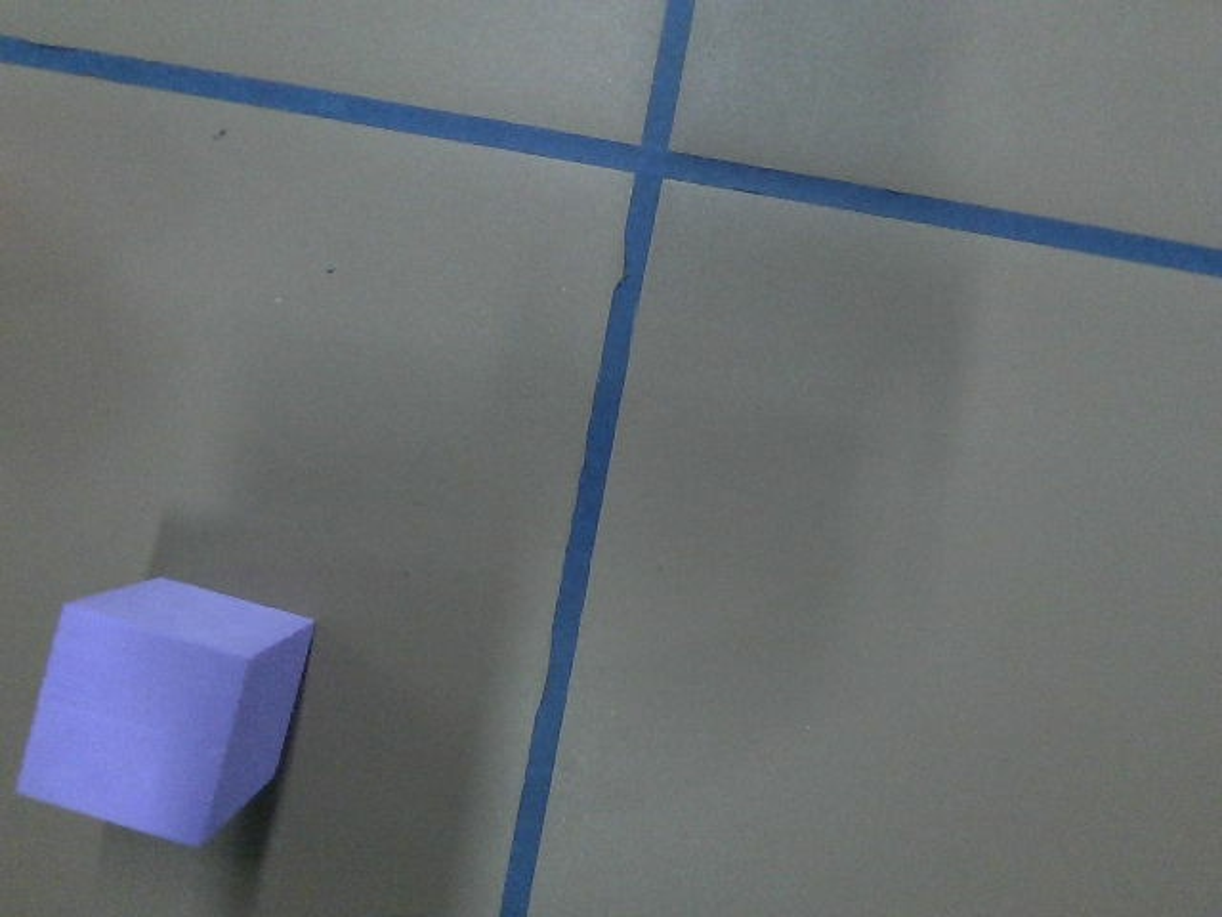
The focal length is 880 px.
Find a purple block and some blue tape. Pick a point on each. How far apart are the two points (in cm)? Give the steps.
Purple block: pixel (172, 679), depth: about 26.7 cm
Blue tape: pixel (188, 81), depth: about 32.4 cm
Offset across the image: about 20.7 cm
Depth offset = 32.4 - 26.7 = 5.7 cm
Total distance = sqrt(offset across the image^2 + depth offset^2) = sqrt(20.7^2 + 5.7^2) = 21.5 cm
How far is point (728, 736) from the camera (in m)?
0.323
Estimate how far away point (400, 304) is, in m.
0.324
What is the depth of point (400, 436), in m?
0.324
